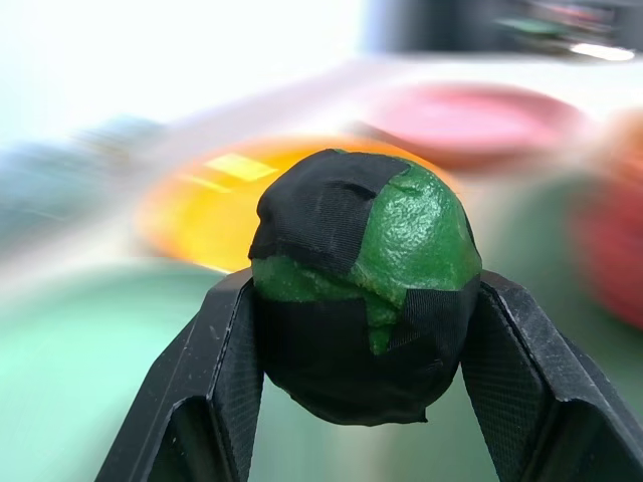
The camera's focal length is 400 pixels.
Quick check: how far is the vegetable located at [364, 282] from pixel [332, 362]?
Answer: 17 mm.
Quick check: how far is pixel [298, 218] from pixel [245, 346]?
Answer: 26 mm.
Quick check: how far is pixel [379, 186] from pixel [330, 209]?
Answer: 11 mm.
